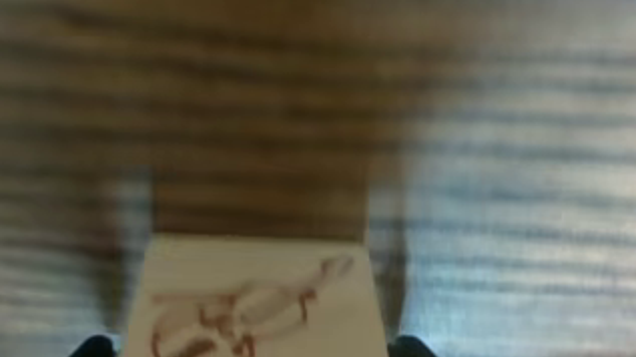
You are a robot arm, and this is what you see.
### Which object has the greater depth, the surface at (123,31) or the surface at (25,337)?
the surface at (25,337)

### Estimate how far the surface at (273,291) lies from the surface at (25,337) in the physical scene.
45 millimeters

### camera to the surface at (594,309) distance pls
104 millimeters

### i need the depth for the surface at (273,291)
86 millimeters

